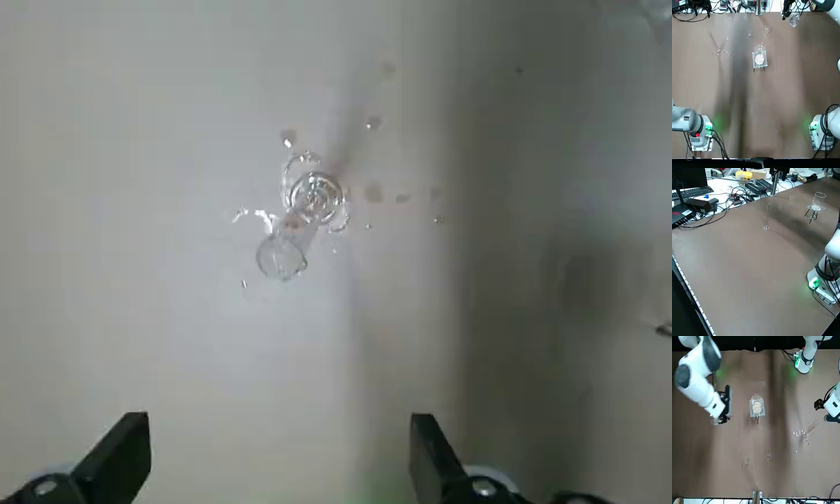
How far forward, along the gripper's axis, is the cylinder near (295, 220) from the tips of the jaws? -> 37.7 cm ahead.
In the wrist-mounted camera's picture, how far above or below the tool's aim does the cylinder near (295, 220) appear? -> Roughly 6.9 cm up.
